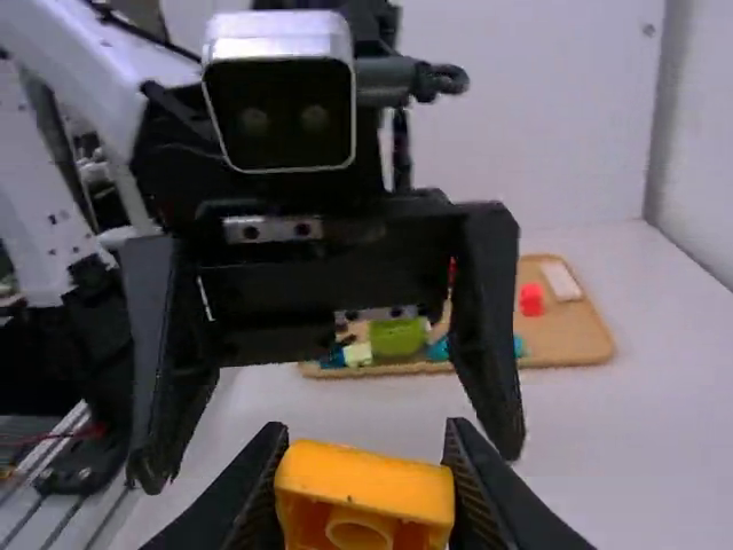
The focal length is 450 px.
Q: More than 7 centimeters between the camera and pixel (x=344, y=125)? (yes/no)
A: yes
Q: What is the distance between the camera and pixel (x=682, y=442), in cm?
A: 39.0
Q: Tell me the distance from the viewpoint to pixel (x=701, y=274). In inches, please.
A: 24.5
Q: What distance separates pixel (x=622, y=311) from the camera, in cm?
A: 57.4
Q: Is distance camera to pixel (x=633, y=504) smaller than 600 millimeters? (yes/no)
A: yes
